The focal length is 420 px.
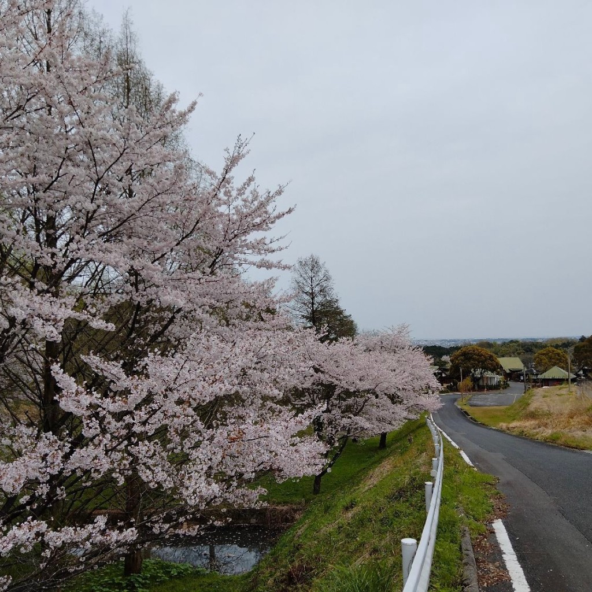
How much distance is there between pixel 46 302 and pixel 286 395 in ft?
39.4

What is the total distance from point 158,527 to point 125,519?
10.3 feet

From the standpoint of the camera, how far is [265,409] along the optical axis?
28.1ft

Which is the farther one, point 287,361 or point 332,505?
point 332,505

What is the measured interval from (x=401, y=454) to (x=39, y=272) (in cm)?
1374

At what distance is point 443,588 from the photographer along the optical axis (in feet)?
14.1

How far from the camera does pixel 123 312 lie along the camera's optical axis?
824 cm

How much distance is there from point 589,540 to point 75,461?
6.63 metres

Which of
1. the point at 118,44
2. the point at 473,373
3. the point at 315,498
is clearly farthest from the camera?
the point at 473,373

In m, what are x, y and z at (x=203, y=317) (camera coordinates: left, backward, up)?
(1.58, -7.12, -0.36)

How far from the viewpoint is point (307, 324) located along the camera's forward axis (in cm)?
2694

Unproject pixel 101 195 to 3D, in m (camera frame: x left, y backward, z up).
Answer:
(3.00, -6.42, 1.56)

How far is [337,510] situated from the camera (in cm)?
1020

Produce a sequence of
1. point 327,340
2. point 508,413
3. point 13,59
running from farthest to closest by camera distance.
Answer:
point 508,413 → point 327,340 → point 13,59

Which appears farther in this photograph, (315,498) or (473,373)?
(473,373)

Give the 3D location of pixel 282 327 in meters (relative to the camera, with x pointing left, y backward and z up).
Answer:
(0.30, -9.48, -0.72)

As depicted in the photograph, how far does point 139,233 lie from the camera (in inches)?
271

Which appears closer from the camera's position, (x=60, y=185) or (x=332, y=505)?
(x=60, y=185)

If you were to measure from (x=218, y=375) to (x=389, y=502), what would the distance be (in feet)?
15.6

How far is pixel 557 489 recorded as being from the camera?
8609 millimetres

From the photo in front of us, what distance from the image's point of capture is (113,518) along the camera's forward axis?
1292 cm

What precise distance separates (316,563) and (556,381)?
249 ft

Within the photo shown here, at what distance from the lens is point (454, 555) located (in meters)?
4.99
